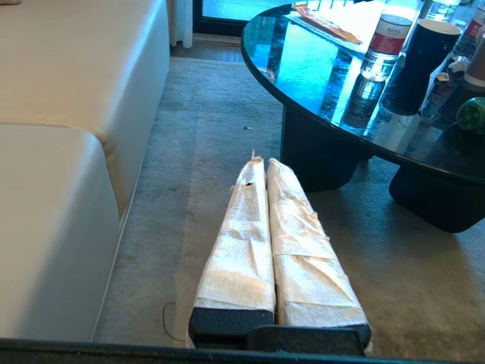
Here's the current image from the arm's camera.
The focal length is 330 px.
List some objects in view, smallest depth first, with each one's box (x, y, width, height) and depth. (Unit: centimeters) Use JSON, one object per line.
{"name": "clear plastic water bottle", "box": [361, 0, 59, 82], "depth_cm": 62.0}
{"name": "black paper cup", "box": [406, 19, 56, 53], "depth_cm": 69.2}
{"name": "orange snack wrapper", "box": [293, 4, 69, 40], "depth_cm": 96.6}
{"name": "white curtain", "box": [166, 0, 27, 48], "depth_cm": 169.7}

